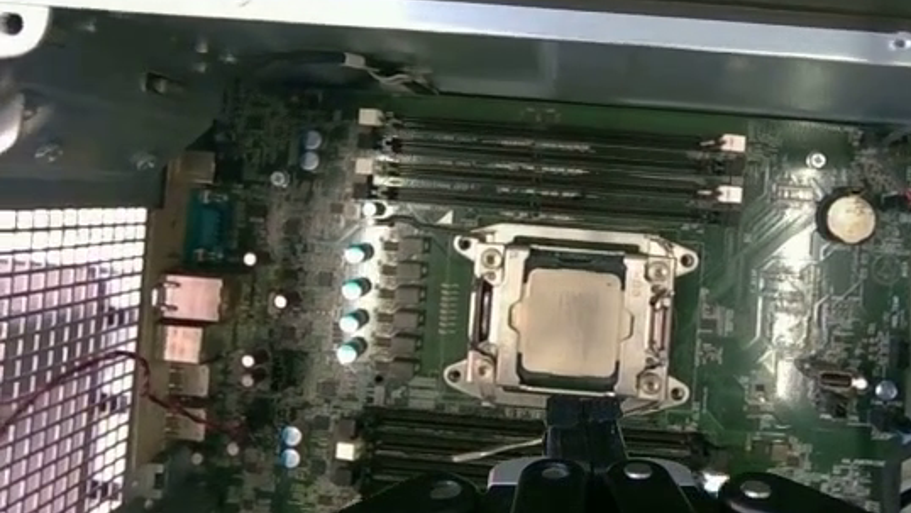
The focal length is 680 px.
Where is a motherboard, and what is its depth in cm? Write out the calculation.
Pixel: (434, 263)
Edge pixels: (201, 324), (907, 332)
Apparent size = sqrt((907 - 201)**2 + (332 - 324)**2) = 706 px
Physical size ~ 29.0 cm
Distance = focal length * physical size / apparent size = 680 * 29.0 / 706 = 27.9 cm
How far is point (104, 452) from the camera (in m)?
0.237
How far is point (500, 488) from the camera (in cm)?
11.4
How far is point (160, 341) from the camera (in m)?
0.259
